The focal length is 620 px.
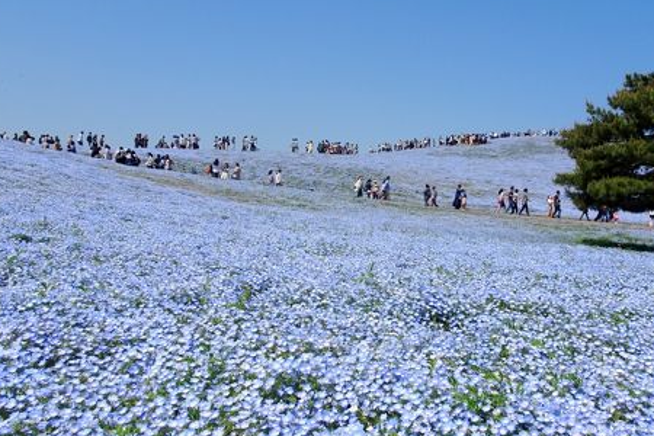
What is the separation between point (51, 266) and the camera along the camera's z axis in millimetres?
10339

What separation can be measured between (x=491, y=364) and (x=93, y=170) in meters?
30.5

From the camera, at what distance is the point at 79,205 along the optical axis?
64.4 feet

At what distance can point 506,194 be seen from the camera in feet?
131

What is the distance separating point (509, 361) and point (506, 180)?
47193 millimetres

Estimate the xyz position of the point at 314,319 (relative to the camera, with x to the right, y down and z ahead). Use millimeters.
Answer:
(-157, 1308, 7953)

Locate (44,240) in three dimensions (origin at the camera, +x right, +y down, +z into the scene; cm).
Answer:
(-575, 48, 1292)

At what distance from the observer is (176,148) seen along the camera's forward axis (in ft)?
189

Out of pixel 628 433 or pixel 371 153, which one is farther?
pixel 371 153

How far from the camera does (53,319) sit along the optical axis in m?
7.32

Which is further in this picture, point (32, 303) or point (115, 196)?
point (115, 196)

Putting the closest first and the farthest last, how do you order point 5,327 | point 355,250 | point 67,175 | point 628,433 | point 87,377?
point 628,433
point 87,377
point 5,327
point 355,250
point 67,175

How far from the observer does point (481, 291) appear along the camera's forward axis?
10.2m

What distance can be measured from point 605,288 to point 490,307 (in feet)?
11.7

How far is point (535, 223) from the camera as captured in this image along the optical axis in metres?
30.5

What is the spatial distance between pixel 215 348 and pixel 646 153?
19006mm

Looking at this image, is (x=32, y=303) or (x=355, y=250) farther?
(x=355, y=250)

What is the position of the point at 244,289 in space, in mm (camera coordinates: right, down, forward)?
(-1251, 1107, 9501)

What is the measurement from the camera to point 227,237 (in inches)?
623

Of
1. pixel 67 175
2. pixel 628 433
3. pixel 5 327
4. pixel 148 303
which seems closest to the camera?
pixel 628 433

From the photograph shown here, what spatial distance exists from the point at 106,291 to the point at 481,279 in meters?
6.58

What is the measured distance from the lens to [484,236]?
74.3ft

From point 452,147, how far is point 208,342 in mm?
68732
